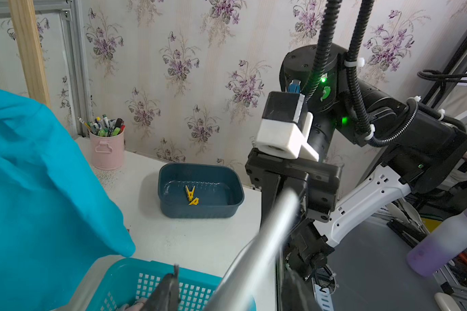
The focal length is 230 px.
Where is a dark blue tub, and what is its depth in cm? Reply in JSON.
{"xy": [216, 180], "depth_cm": 76.2}
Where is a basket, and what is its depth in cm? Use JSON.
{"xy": [132, 278], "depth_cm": 40.9}
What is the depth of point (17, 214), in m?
0.163
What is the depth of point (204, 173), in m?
0.740
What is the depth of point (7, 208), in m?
0.157
